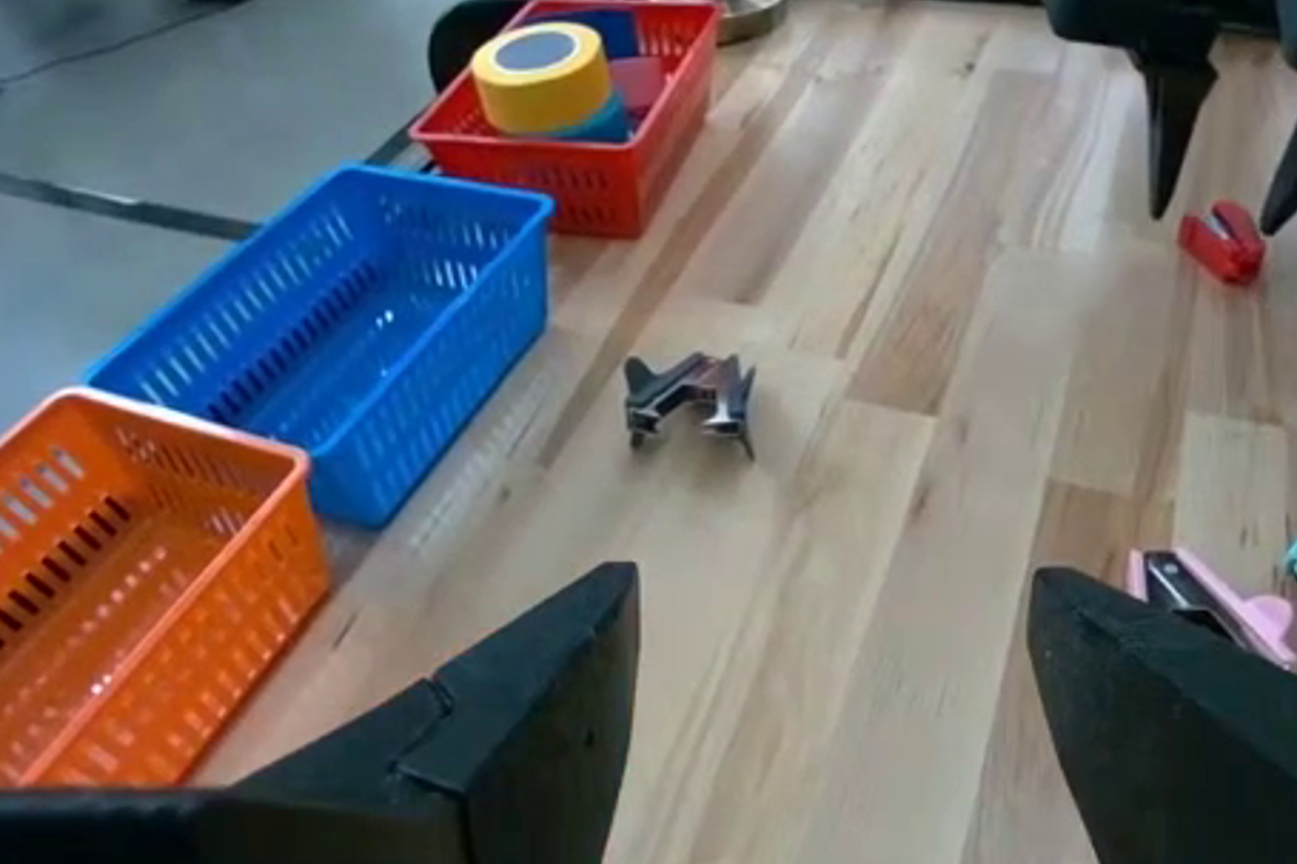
Query: narrower than 3.9 cm, the yellow tape roll at (x=537, y=67)?
[A] Yes
[B] No
Result: [B]
Query: How far is the yellow tape roll at (x=537, y=67) from where the picture was taken?
[A] 41.6 cm
[B] 58.7 cm
Result: [A]
Query: How far from the camera would you say the red basket at (x=608, y=181) is?
[A] 20.3 cm
[B] 87.3 cm
[C] 181.0 cm
[D] 42.1 cm
Result: [D]
Query: Depth of the pink staple remover at (x=1170, y=574) from the viewer?
[A] 28.9 cm
[B] 14.9 cm
Result: [A]
